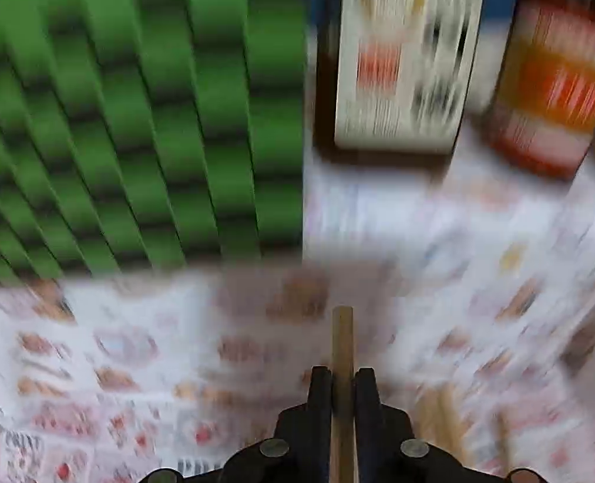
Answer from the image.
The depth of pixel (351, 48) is 12.7 centimetres.
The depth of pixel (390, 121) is 14.7 centimetres.
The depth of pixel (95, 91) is 7.9 centimetres.
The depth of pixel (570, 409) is 19.3 centimetres.
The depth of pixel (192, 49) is 7.7 centimetres.
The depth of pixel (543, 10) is 11.6 centimetres.
